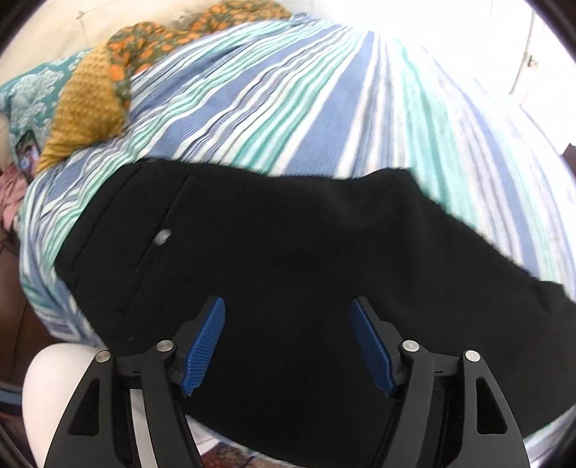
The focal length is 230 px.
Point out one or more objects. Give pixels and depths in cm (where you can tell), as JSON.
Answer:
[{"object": "patterned rug", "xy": [233, 459]}, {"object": "small button", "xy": [163, 237], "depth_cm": 13.9}]

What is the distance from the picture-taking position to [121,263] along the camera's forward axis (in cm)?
12.7

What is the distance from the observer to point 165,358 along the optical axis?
60 mm

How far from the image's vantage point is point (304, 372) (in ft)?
0.355

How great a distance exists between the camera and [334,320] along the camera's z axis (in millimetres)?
124

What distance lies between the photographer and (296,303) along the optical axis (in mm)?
127

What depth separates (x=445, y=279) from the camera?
0.142 meters

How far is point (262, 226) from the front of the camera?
0.487 ft

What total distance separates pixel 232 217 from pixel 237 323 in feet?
0.224

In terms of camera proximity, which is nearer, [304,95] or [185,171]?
[185,171]

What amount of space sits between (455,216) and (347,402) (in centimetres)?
18.7

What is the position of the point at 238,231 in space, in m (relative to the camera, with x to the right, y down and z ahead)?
(-0.032, -0.002, 0.146)

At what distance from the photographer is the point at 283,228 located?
0.485 feet

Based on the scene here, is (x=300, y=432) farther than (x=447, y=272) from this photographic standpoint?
No

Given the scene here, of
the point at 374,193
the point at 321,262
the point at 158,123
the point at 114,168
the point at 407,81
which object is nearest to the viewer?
the point at 321,262

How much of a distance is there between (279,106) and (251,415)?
1.120 ft

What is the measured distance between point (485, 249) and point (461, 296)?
65 millimetres

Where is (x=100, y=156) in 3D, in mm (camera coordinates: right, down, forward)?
(-308, -130, 269)
